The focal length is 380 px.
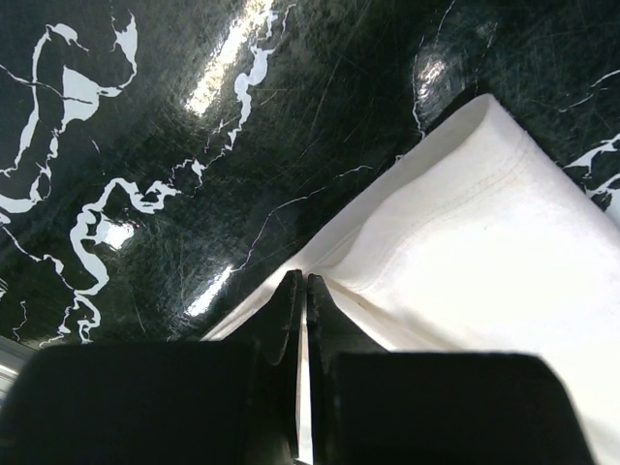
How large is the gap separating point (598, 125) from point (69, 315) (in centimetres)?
25.9

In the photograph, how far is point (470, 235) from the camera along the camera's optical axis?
0.137 metres

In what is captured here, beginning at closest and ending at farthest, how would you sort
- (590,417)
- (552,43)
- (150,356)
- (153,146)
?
(150,356) < (552,43) < (153,146) < (590,417)

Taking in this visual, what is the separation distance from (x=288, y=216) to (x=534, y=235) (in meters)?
0.090

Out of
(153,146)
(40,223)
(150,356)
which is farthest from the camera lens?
(40,223)

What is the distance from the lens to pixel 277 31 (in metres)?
0.109

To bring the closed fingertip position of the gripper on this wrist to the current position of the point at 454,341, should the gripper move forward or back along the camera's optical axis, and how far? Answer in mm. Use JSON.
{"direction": "forward", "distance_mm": 22}

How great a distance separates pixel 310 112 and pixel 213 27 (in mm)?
38

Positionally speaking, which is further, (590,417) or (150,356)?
(590,417)

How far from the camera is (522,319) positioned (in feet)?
0.520

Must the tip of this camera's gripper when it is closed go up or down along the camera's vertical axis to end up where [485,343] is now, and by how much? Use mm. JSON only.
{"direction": "down", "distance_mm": 29}

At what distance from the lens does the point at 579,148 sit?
0.119 m

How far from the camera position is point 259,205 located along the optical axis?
14.9 cm

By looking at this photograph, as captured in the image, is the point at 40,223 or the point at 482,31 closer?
the point at 482,31

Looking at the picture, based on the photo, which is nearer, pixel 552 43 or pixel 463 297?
pixel 552 43

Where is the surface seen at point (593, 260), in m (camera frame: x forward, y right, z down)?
(0.136, 0.103, 0.009)

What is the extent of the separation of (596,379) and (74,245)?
0.832 ft

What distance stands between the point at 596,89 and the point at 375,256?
0.086 metres

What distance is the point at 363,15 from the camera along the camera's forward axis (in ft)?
0.341

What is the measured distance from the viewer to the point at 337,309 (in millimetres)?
105

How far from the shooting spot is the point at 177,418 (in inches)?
1.20

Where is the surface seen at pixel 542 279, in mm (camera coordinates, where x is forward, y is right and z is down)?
(144, 89, 17)

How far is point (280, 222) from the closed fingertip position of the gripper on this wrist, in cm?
2.7

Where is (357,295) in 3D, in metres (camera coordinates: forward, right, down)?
(0.163, 0.020, 0.026)

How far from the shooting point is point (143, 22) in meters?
0.113

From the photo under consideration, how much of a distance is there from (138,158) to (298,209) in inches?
2.52

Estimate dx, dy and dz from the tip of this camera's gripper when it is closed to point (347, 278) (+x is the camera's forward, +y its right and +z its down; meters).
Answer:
(0.007, 0.017, -0.002)
